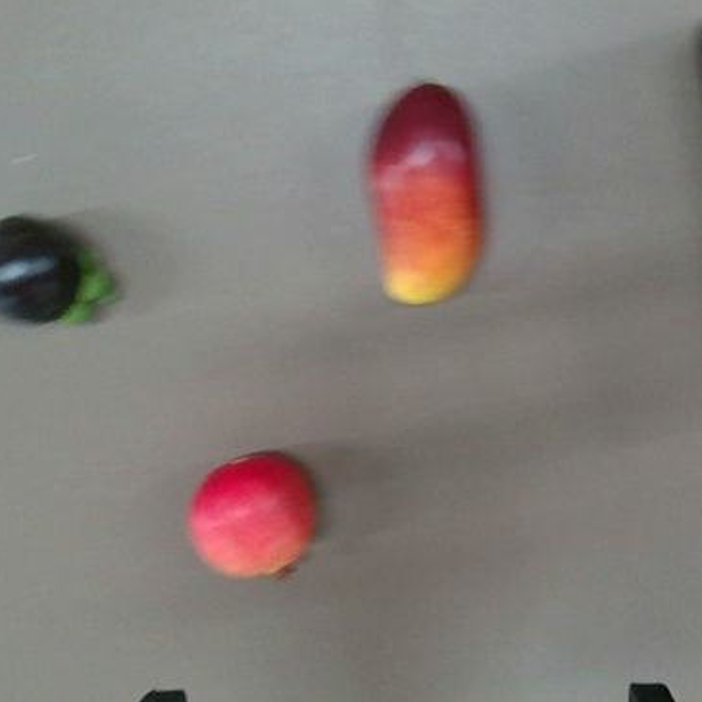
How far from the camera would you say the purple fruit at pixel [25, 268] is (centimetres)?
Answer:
about 41 centimetres
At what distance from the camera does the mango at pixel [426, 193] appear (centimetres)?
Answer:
about 40 centimetres
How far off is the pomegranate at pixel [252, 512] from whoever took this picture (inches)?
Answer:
about 18 inches
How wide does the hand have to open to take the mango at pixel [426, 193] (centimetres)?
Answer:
about 6 centimetres
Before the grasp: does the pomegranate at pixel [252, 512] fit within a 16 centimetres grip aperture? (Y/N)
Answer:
Y
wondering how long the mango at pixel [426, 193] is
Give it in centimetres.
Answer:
about 11 centimetres
